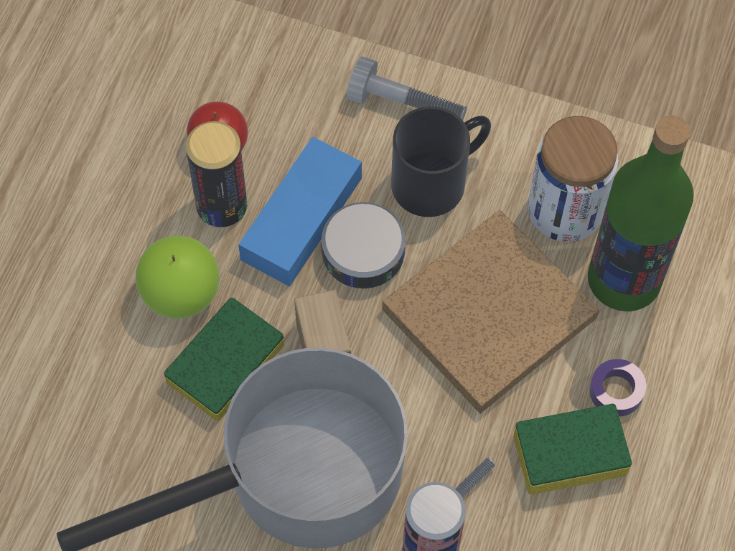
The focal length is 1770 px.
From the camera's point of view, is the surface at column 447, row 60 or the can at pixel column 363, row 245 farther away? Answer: the surface at column 447, row 60
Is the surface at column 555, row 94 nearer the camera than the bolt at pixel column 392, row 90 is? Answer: no
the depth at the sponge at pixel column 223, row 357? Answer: ~1.74 metres
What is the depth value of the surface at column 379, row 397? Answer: ~1.71 metres
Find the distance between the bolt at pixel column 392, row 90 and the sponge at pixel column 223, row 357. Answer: ~0.35 metres
